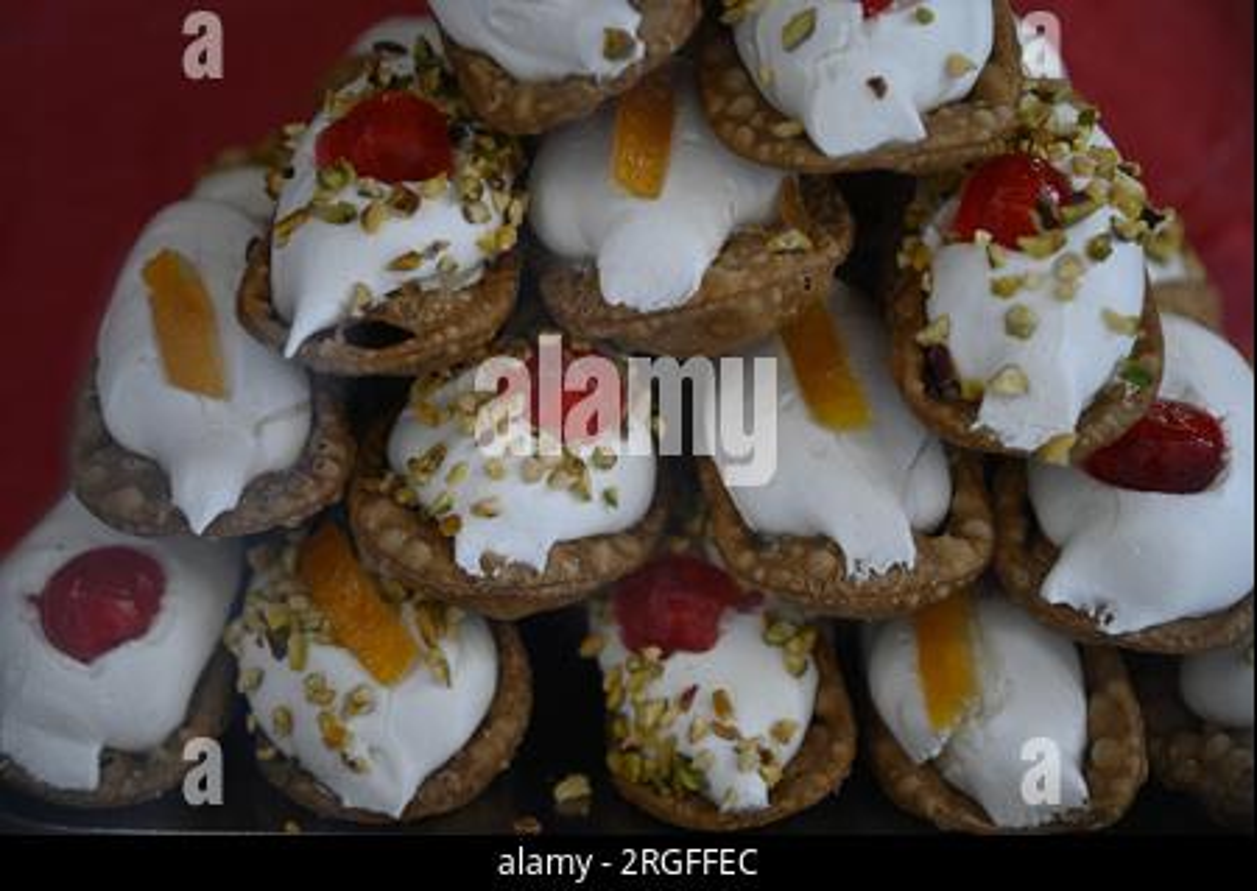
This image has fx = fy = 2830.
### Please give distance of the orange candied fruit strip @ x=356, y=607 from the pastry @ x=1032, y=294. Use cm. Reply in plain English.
The distance separating the orange candied fruit strip @ x=356, y=607 and the pastry @ x=1032, y=294 is roughly 14.7 centimeters.

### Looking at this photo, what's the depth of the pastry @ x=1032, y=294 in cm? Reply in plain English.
The pastry @ x=1032, y=294 sits 52.2 centimeters from the camera.

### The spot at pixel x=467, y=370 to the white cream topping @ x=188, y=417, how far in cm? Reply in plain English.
Straight-line distance, the spot at pixel x=467, y=370 to the white cream topping @ x=188, y=417: 5.4 centimeters.

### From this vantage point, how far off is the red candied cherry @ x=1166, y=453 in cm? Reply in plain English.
The red candied cherry @ x=1166, y=453 has a depth from the camera of 54.6 centimeters.

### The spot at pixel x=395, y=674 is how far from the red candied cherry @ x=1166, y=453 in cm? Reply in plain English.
distance from the red candied cherry @ x=1166, y=453 to the spot at pixel x=395, y=674 is roughly 15.6 centimeters

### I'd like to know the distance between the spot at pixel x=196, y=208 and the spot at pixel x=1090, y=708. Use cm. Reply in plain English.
Going straight from the spot at pixel x=196, y=208 to the spot at pixel x=1090, y=708 covers 20.7 centimeters.

